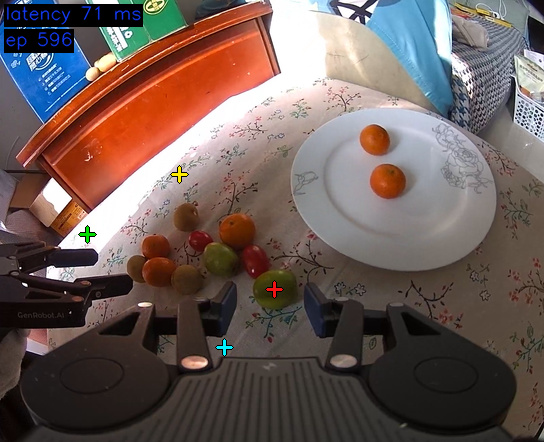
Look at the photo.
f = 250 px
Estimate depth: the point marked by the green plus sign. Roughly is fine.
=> 327mm
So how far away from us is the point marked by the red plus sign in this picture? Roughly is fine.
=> 172mm
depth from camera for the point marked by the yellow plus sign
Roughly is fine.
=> 333mm
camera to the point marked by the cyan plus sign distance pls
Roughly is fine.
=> 177mm
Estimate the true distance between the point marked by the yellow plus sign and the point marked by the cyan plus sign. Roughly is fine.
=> 245mm
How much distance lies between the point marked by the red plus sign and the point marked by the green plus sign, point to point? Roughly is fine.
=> 331mm
